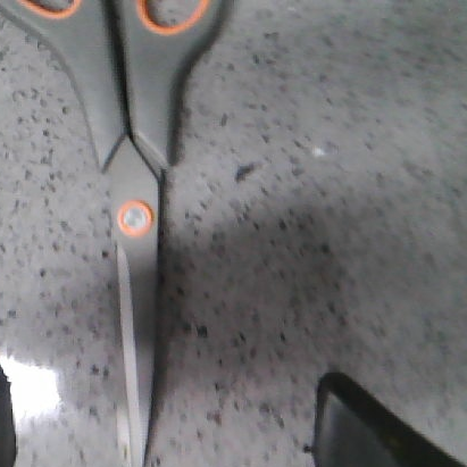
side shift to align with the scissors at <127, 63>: left 1.3 centimetres
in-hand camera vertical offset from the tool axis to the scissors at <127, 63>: up 6.8 centimetres
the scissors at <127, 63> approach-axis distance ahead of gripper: 8.6 centimetres
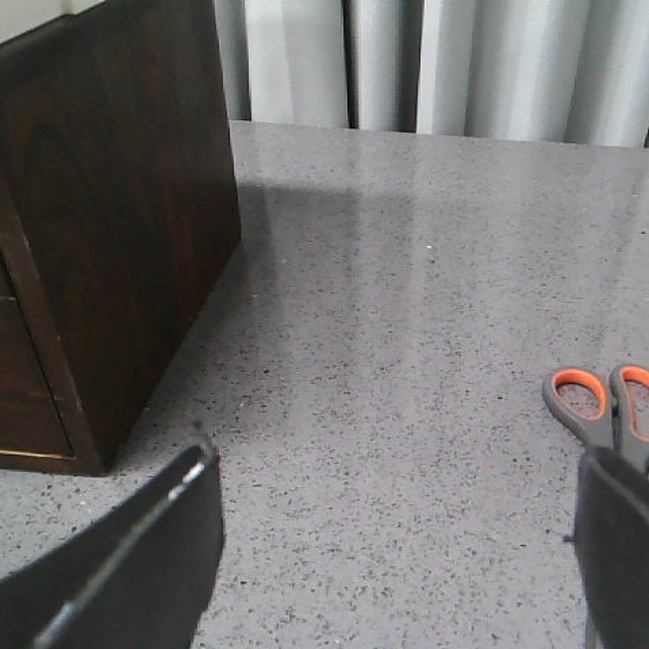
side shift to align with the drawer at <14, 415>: left 18.8 centimetres
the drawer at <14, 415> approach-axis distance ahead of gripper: 18.9 centimetres
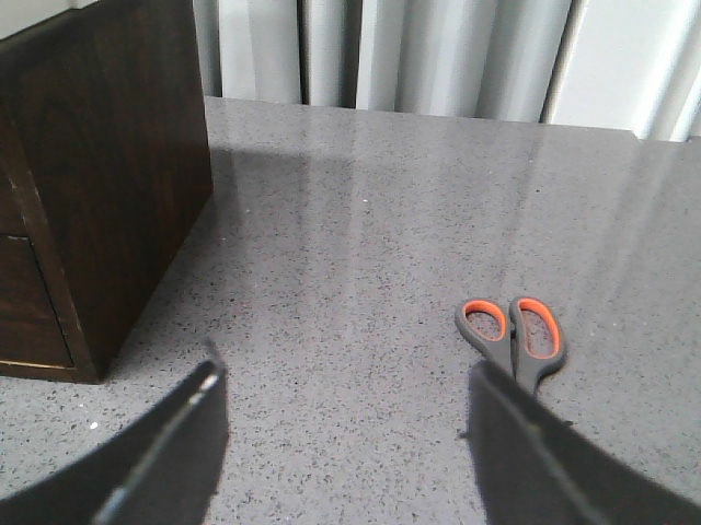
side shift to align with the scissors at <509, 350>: right 11.1 centimetres
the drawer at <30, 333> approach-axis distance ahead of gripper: 18.7 centimetres
